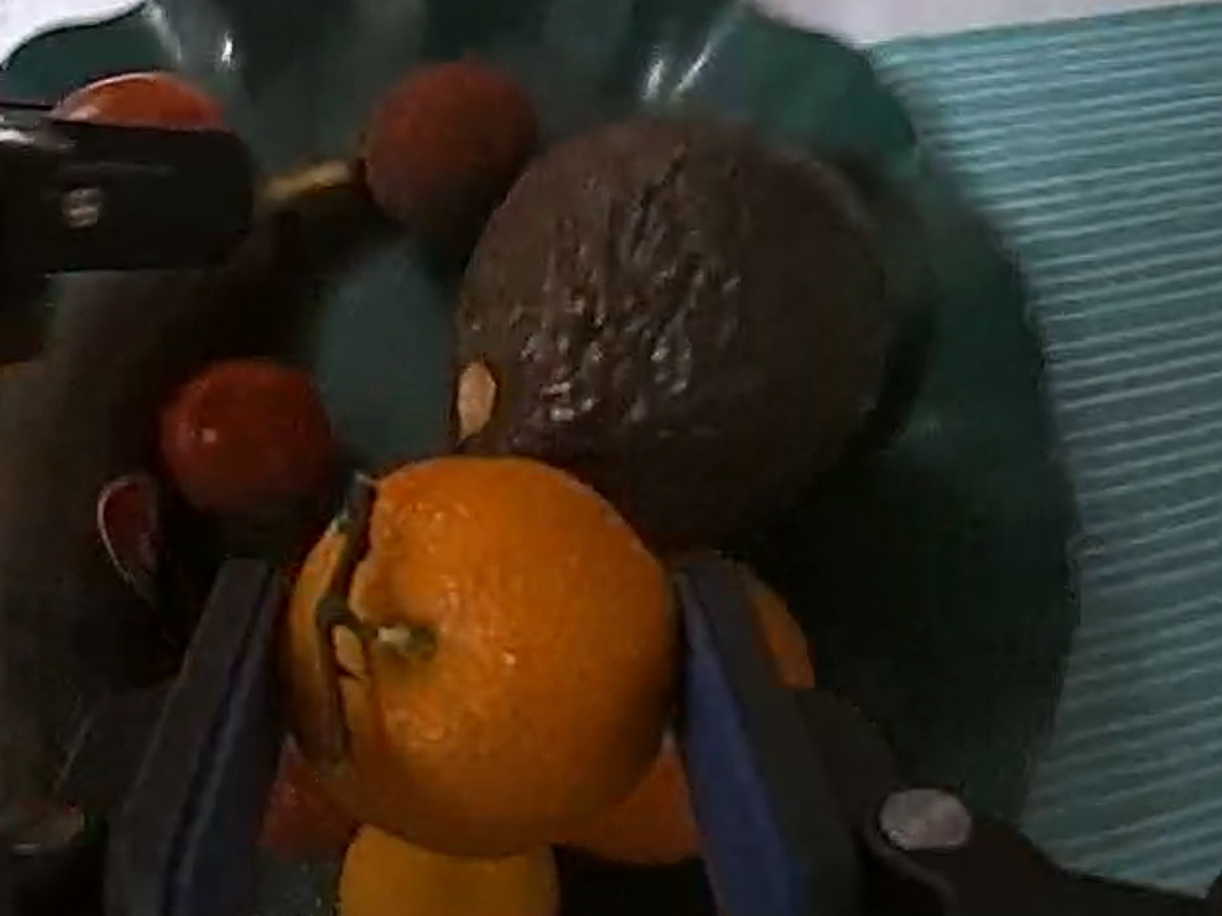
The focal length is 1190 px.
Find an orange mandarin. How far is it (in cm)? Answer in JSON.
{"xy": [472, 649], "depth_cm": 10.2}
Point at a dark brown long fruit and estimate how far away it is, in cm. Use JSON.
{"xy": [55, 480], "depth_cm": 17.5}
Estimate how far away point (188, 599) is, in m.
0.186
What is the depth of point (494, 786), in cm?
10.0
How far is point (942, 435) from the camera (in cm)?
16.6
